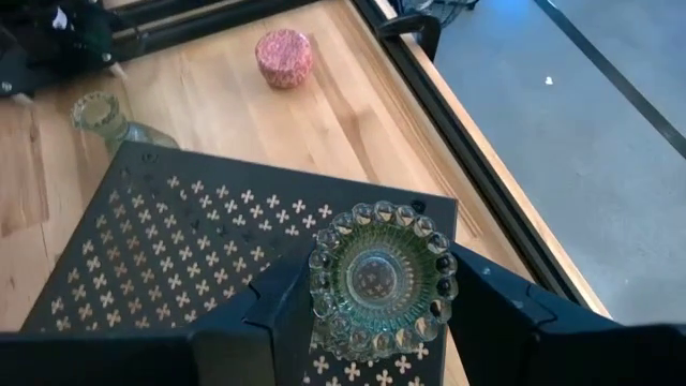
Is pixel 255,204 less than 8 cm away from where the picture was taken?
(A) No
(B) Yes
(A) No
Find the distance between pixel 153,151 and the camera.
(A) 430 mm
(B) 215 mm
(B) 215 mm
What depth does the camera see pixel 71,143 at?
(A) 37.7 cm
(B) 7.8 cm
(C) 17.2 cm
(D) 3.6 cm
(A) 37.7 cm
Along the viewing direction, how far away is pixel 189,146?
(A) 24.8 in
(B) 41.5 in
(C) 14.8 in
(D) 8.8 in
(C) 14.8 in
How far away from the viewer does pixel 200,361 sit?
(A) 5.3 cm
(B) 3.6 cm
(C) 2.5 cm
(B) 3.6 cm
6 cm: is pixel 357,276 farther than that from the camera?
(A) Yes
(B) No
(A) Yes
